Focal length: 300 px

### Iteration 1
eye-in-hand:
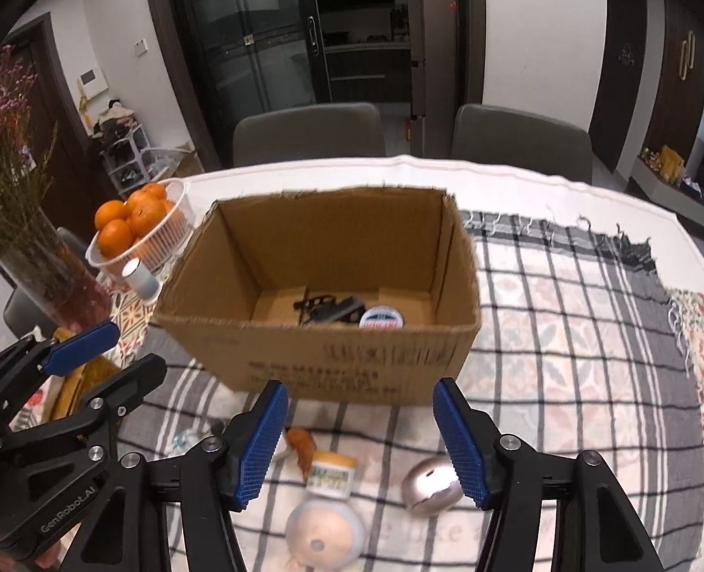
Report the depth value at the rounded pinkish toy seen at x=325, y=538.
175 millimetres
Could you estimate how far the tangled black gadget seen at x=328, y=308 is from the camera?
326 millimetres
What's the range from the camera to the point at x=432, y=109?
1353 millimetres
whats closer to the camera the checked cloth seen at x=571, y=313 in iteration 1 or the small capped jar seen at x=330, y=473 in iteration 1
The small capped jar
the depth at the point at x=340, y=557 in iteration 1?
166 millimetres

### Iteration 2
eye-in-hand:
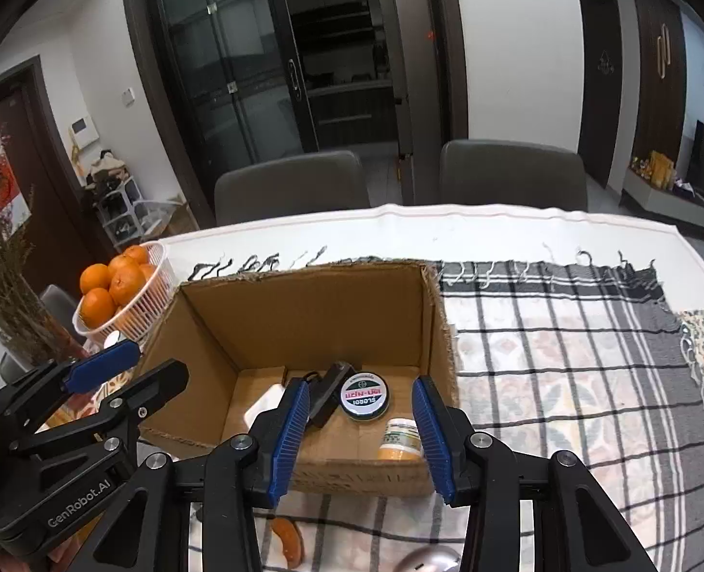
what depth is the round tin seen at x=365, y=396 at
268 millimetres
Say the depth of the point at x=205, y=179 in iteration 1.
658 millimetres
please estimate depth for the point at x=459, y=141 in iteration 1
580 millimetres

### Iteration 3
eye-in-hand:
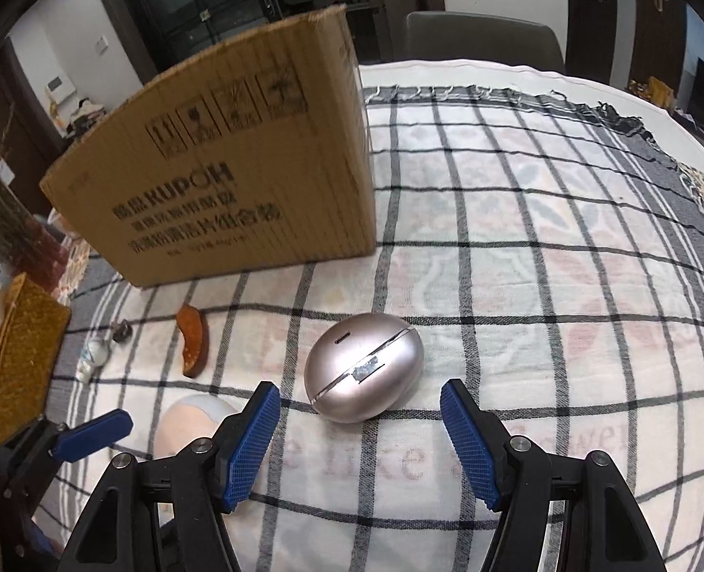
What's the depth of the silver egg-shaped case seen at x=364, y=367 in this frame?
129 millimetres
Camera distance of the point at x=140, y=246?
182 millimetres
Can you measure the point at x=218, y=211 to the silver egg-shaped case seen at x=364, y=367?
120 millimetres
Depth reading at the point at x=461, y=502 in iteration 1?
204 millimetres
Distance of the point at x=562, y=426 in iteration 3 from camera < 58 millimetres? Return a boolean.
False

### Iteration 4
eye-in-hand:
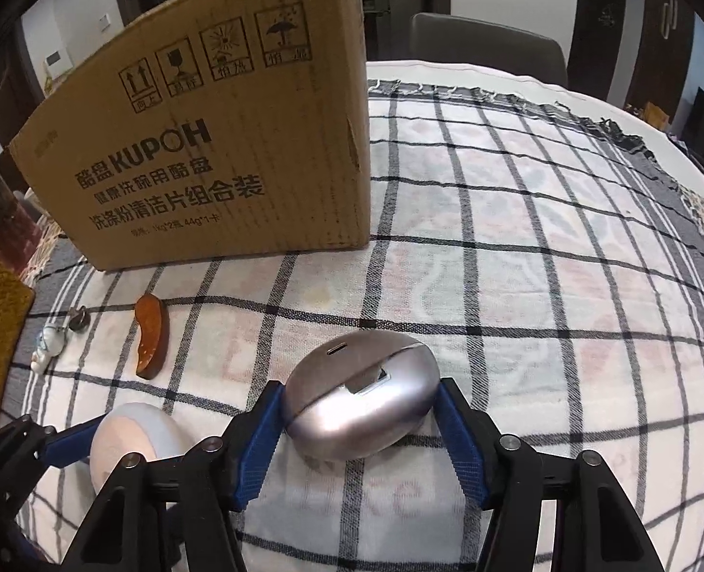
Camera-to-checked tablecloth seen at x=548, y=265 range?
153 millimetres
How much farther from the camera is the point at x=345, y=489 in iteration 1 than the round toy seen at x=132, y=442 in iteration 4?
117 millimetres
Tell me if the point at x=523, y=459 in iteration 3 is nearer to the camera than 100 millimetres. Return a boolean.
True
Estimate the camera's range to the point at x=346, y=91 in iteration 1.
2783 millimetres
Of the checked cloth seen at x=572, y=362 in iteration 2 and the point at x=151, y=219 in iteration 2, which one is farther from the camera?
The point at x=151, y=219 in iteration 2
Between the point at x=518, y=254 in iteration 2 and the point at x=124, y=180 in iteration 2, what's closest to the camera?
The point at x=518, y=254 in iteration 2
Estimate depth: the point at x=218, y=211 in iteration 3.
159 millimetres
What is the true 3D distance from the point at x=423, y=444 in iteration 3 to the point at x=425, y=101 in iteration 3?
379 millimetres
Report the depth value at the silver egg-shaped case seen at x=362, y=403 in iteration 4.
93 millimetres
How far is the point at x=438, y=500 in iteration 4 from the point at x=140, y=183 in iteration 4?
206 millimetres
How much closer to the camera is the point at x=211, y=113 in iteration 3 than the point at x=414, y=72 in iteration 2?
1052 millimetres
